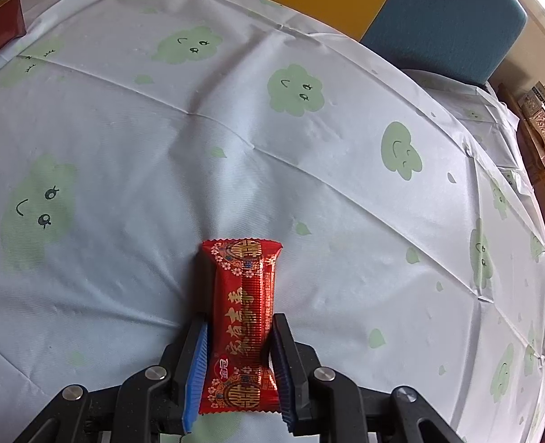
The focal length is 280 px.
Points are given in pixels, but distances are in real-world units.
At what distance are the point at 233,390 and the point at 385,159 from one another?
0.19 metres

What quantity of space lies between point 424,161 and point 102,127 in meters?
0.25

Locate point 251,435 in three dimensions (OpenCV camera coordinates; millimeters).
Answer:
(-6, 95, 97)

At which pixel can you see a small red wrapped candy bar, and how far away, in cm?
[243,316], 10.7 cm

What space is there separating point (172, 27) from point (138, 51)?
4.8cm

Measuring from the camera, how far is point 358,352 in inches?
5.18

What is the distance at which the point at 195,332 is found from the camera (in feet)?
0.31

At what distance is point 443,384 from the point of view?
5.60 inches

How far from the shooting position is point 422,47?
1.923ft

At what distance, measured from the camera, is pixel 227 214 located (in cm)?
13.7

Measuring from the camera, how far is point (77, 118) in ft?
0.42

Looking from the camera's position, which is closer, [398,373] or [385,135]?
[398,373]

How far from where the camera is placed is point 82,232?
10.8 cm

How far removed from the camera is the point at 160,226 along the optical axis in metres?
0.12

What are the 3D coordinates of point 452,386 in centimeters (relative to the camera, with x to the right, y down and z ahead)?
(13.9, 11.4, 14.4)

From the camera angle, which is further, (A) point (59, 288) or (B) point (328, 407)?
(A) point (59, 288)

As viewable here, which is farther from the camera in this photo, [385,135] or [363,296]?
[385,135]

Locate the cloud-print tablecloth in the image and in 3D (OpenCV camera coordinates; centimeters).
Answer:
(155,149), at (-6.2, -4.0, 13.8)

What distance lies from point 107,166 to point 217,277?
8.3 cm
